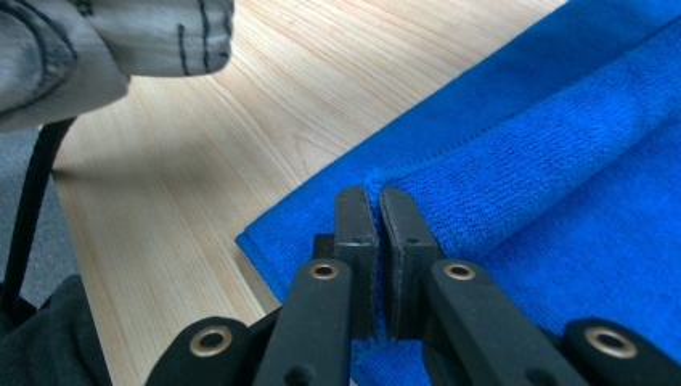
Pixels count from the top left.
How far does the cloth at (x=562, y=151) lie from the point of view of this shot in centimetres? approximately 13.9 cm
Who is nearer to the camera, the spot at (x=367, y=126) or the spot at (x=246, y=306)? the spot at (x=246, y=306)
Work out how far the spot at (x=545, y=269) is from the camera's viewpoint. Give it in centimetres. approximately 12.8 cm
